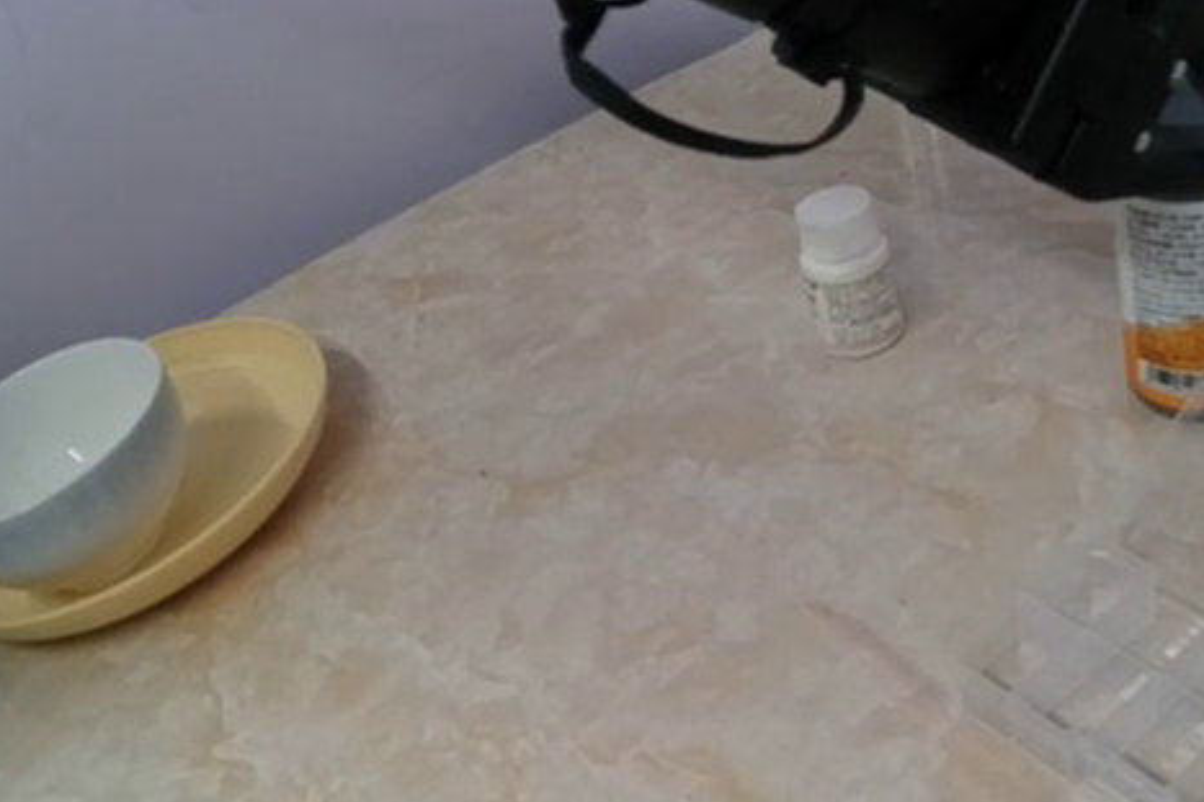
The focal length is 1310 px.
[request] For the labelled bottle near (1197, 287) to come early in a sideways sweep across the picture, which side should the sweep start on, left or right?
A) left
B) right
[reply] B
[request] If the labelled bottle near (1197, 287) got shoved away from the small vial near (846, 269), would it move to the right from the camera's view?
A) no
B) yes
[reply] B
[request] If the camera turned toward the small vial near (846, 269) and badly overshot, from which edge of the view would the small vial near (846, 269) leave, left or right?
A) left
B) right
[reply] A
